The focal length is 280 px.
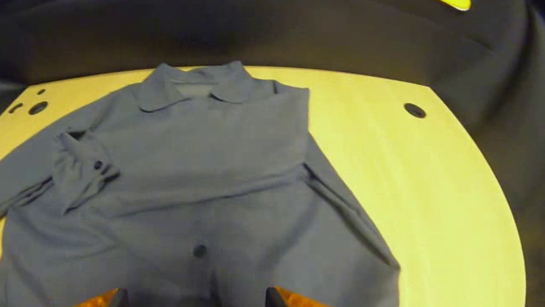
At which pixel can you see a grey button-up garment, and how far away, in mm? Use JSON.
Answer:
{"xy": [187, 207], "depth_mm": 301}

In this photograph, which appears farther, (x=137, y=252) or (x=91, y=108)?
(x=91, y=108)

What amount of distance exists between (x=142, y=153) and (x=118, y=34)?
310 mm

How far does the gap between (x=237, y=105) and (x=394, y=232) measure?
1.105 feet

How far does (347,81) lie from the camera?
58.2cm

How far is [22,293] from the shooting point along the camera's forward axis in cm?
16.7

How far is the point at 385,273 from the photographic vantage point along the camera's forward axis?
0.262 metres

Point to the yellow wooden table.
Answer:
(432, 207)

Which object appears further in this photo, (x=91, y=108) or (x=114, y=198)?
(x=91, y=108)

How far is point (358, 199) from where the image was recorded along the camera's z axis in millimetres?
347

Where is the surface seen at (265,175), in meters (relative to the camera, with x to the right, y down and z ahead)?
(-0.009, 0.030, 0.339)

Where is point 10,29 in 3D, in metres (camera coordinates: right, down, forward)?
(-0.515, -0.342, 0.315)

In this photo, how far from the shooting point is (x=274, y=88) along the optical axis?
0.502 metres

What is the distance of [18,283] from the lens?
6.85 inches

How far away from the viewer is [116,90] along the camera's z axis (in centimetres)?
46.5

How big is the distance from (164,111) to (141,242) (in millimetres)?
282

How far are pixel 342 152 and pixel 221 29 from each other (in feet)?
1.105

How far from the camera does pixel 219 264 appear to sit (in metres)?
0.244
